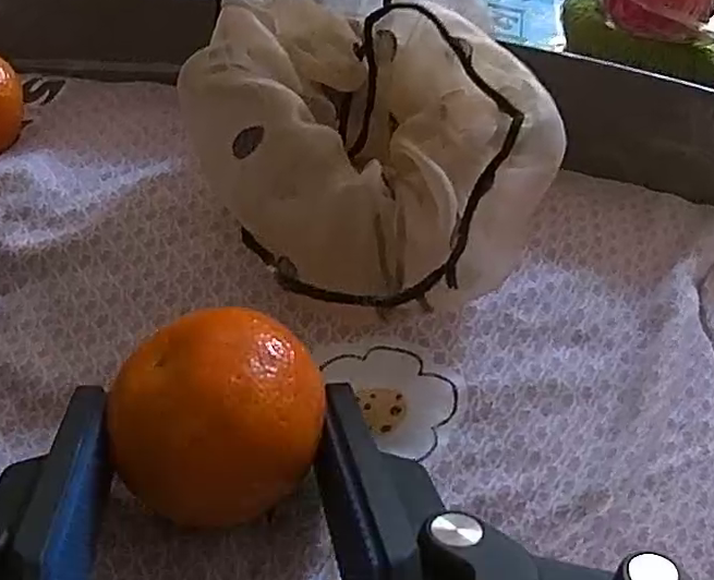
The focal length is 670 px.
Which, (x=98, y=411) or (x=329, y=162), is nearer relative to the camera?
(x=98, y=411)

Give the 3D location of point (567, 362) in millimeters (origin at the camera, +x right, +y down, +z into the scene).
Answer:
(49, 17, 148)

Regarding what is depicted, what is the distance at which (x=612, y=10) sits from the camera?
0.702 ft

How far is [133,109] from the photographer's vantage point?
0.20 m

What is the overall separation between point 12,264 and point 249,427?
9.3 cm

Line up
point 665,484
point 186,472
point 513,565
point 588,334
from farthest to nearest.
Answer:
1. point 588,334
2. point 665,484
3. point 186,472
4. point 513,565

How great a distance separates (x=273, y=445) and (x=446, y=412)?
0.160 feet

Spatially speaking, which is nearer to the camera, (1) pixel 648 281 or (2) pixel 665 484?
(2) pixel 665 484

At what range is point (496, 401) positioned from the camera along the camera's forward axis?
0.461 ft

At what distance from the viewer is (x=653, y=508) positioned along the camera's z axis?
12.5 centimetres

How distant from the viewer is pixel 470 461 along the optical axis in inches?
5.18

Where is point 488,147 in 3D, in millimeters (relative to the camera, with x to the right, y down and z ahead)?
(30, -30, 143)

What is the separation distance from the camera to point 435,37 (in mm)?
150

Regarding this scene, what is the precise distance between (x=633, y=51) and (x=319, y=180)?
0.467ft

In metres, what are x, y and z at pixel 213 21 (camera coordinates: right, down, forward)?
(-0.044, -0.085, 0.197)

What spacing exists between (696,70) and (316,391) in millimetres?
186

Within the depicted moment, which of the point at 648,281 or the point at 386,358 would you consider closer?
the point at 386,358

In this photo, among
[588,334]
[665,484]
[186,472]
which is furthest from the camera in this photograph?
[588,334]

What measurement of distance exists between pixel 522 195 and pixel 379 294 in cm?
3.8

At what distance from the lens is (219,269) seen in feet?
0.51

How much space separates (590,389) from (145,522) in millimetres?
97

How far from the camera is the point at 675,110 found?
0.590ft

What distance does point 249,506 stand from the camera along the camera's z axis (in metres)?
0.10
